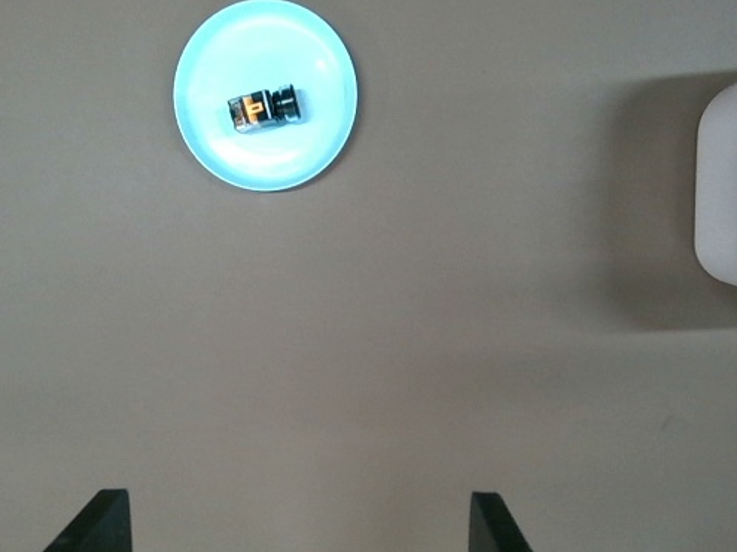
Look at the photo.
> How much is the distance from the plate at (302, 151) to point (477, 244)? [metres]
0.21
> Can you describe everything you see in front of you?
A round light blue plate sits near the top left of a plain grey-brown surface, holding a small object with a clear body, black ridged end and orange marking. Part of a pale, rounded object casts a shadow at the right edge. Two dark gripper fingers show at the bottom.
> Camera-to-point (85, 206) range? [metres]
0.61
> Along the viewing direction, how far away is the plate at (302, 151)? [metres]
0.60
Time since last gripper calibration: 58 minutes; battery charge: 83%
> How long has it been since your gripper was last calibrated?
58 minutes.
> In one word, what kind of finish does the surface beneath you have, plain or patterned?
Plain
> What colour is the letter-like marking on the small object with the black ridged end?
Orange.
